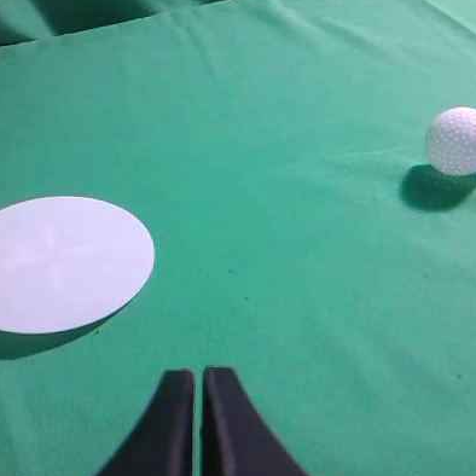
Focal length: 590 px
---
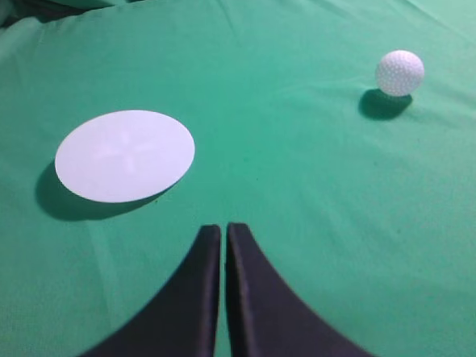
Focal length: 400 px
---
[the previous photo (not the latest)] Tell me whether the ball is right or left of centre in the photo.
right
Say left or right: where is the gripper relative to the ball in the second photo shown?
left
